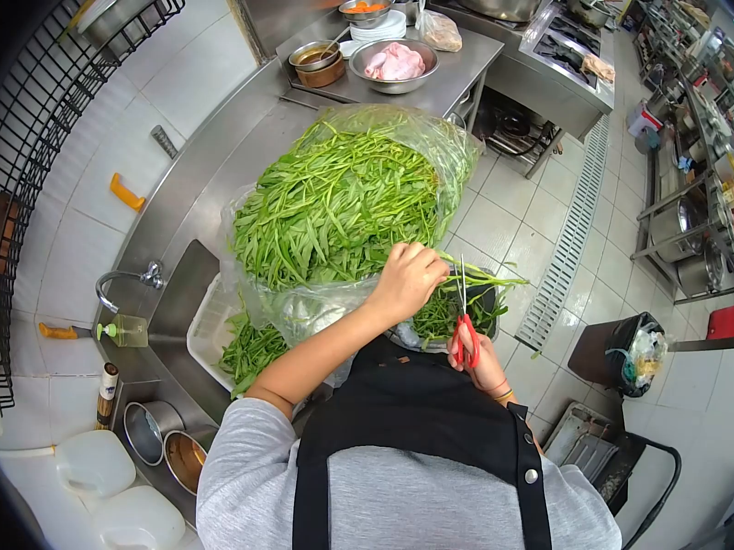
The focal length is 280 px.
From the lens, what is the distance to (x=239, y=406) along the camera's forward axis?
304 millimetres

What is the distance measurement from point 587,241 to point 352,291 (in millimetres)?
1606

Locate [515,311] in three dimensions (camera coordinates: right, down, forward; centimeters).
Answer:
(76.2, 18.7, 130.2)

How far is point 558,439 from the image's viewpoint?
0.979m

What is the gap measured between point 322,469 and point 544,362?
57.38 inches

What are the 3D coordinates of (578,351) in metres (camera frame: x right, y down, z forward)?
(1.120, 0.415, 1.154)

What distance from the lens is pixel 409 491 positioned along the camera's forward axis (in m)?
0.171

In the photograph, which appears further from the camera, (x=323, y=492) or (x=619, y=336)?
(x=619, y=336)

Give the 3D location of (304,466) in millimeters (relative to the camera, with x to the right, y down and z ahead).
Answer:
(-59, 167, 202)

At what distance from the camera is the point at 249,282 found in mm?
575

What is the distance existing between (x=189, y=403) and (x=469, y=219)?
4.850 ft

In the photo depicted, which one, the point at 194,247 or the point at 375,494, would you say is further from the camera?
the point at 194,247

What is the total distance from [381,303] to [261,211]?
0.276m

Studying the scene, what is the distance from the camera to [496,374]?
35.9 cm

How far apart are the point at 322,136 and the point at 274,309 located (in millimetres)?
393

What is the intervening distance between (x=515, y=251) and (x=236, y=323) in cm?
138.5

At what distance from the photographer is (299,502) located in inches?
6.42

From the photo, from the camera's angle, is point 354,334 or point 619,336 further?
point 619,336

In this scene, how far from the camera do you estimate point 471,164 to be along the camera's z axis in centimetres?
57.6

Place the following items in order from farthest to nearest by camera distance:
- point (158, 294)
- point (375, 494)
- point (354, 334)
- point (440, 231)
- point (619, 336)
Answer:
point (619, 336) → point (158, 294) → point (440, 231) → point (354, 334) → point (375, 494)

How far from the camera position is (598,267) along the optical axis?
50.97 inches

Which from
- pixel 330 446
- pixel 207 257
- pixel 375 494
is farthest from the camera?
pixel 207 257

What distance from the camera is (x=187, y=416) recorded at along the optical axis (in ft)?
1.913
